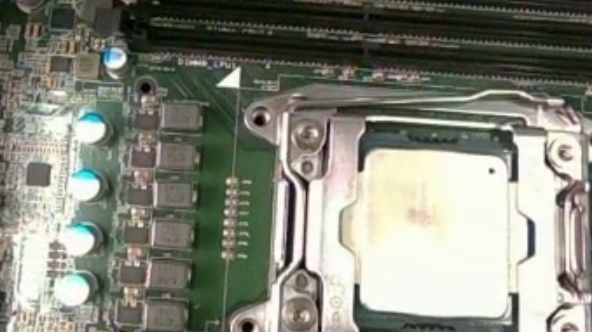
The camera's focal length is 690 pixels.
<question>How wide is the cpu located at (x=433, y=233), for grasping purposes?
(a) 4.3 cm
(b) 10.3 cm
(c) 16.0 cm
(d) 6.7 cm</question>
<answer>a</answer>
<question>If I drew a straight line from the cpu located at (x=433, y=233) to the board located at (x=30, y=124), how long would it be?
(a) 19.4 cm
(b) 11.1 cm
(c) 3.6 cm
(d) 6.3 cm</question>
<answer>b</answer>
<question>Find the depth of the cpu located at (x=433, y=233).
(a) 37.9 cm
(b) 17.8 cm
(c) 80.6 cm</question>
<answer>b</answer>
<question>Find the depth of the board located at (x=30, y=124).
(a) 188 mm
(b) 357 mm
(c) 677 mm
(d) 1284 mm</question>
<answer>a</answer>
